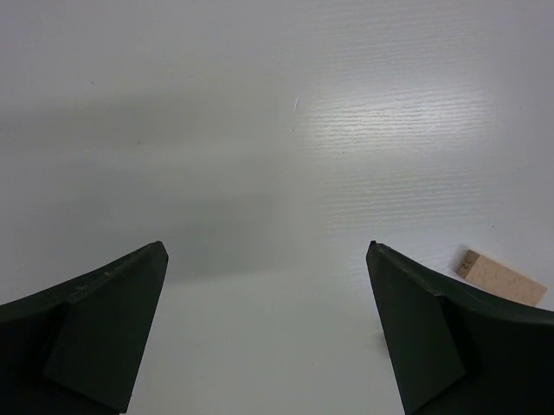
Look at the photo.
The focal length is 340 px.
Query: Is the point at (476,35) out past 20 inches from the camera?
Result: No
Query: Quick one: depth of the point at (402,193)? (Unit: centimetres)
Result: 27.8 centimetres
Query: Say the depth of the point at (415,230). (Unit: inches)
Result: 11.3 inches
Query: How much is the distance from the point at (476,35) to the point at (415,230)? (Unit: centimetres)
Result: 15.6 centimetres
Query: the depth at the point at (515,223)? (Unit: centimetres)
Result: 29.0 centimetres
